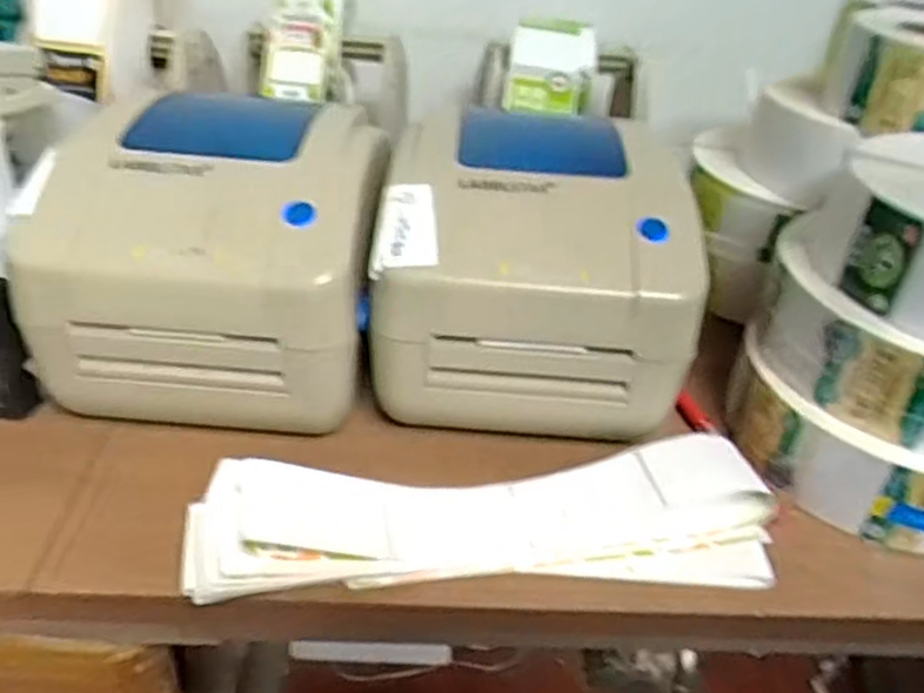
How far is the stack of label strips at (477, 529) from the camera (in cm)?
45.7
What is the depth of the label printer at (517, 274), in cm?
52.1
